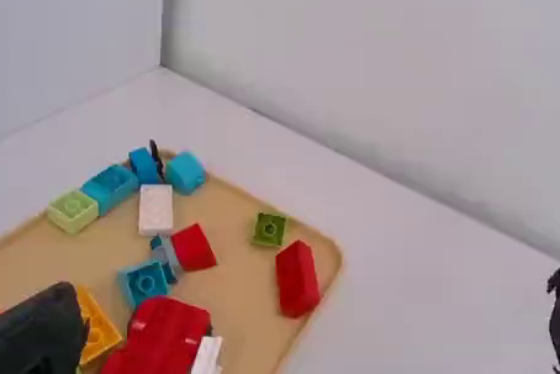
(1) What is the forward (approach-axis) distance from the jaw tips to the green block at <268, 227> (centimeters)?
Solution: 33.4 cm
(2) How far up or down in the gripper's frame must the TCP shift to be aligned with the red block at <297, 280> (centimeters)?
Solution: Down: 24.0 cm
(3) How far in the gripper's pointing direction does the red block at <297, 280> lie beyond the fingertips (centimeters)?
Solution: 26.2 cm
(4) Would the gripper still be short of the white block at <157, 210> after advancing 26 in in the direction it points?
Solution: No
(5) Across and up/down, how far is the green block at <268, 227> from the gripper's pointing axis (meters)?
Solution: Left: 0.049 m, then down: 0.235 m
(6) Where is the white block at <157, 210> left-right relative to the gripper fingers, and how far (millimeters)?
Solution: Left: 161 mm
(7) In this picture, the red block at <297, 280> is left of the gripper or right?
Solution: Left
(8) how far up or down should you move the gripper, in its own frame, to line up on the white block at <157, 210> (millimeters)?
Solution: Down: 213 mm
